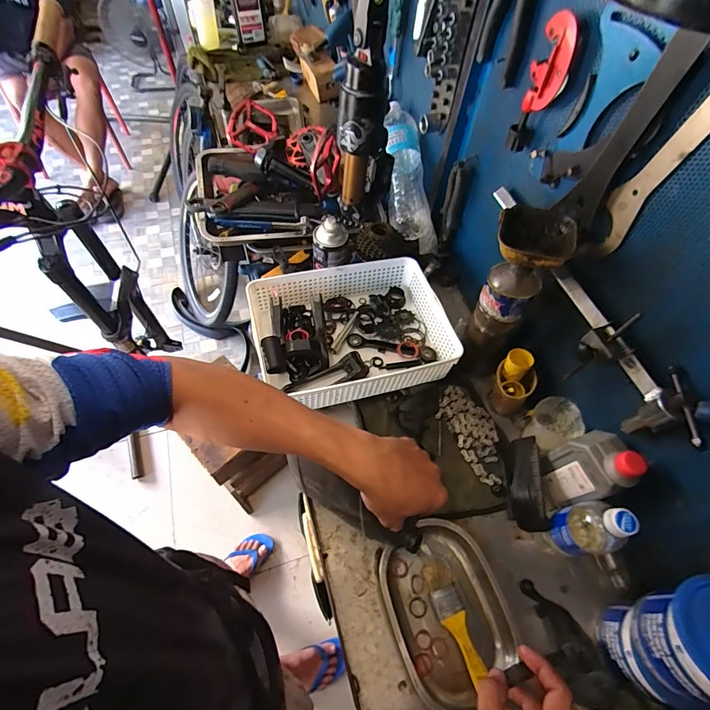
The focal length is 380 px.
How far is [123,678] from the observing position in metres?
0.238

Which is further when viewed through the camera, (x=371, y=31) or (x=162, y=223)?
(x=162, y=223)

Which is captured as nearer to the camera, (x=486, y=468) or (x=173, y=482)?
(x=486, y=468)

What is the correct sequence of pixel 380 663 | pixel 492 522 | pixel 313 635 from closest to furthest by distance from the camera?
pixel 380 663 → pixel 492 522 → pixel 313 635

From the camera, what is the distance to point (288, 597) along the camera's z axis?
121.6 centimetres

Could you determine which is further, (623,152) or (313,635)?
(313,635)

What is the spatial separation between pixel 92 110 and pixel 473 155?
2.250 meters

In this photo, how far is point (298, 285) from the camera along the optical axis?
0.709m

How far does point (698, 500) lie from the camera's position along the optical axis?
0.434m

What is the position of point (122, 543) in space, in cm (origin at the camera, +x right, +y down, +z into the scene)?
(-18.8, 15.2, 30.6)

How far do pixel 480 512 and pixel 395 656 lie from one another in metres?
0.228

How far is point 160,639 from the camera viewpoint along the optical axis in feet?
0.958

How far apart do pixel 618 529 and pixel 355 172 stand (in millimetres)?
543

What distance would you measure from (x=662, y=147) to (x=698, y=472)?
13.90 inches

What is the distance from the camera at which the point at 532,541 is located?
576 millimetres

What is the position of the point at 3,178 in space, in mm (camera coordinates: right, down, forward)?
(-529, -266, 570)

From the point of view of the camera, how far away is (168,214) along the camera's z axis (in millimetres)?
2103

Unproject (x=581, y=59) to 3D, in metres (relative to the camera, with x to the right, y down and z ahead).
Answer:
(0.261, -0.341, 0.438)

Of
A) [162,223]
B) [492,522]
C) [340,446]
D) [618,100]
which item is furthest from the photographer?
[162,223]

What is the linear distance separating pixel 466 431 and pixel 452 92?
0.596 metres

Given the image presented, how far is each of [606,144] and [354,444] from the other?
1.401 ft

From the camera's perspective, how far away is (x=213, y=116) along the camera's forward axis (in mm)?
1145

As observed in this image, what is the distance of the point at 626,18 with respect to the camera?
38.9 centimetres
